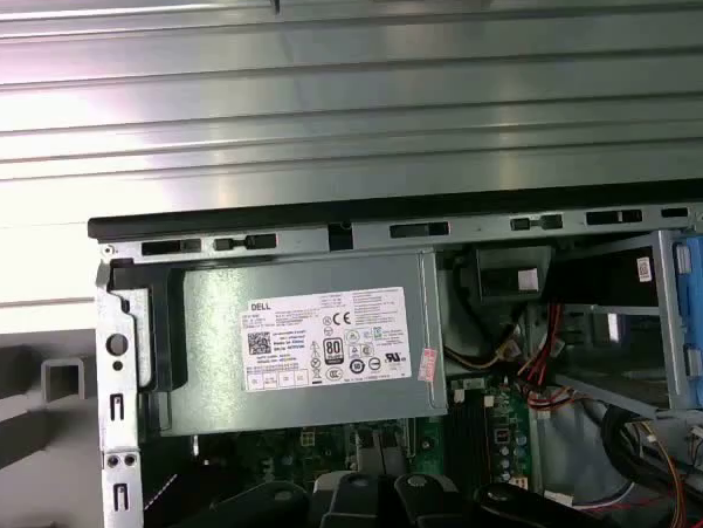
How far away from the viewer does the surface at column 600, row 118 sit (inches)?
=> 15.5 inches
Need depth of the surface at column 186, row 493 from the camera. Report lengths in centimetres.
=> 24.9 centimetres
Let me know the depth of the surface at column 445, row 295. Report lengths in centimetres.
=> 36.6 centimetres
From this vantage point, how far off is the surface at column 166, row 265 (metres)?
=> 0.208 metres
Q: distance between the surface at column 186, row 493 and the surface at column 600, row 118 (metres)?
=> 0.417 metres
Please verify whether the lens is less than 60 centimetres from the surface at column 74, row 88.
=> yes
